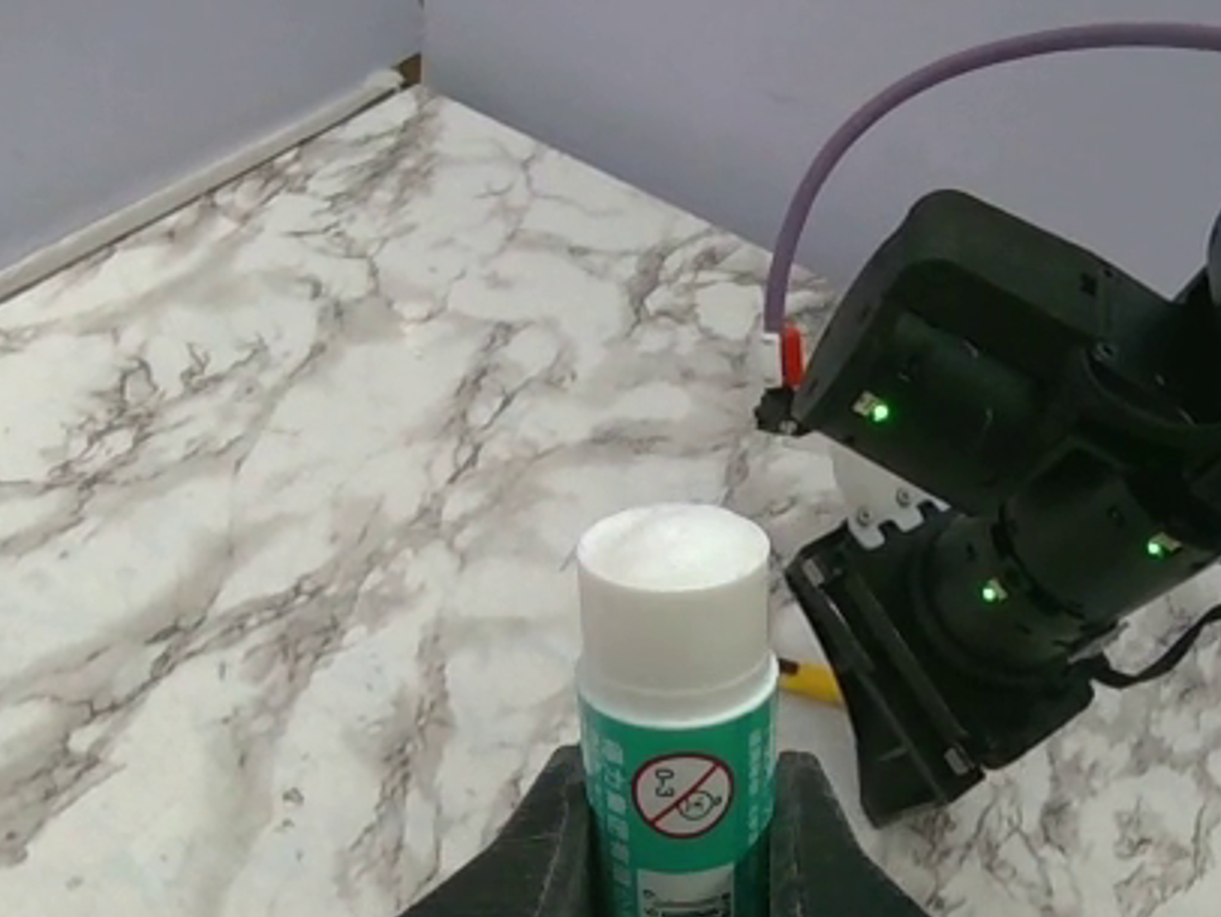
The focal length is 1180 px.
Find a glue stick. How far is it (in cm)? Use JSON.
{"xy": [675, 653], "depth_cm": 10.3}
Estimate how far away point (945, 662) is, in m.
0.39
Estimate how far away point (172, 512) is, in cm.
50.5
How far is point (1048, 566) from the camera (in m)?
0.34
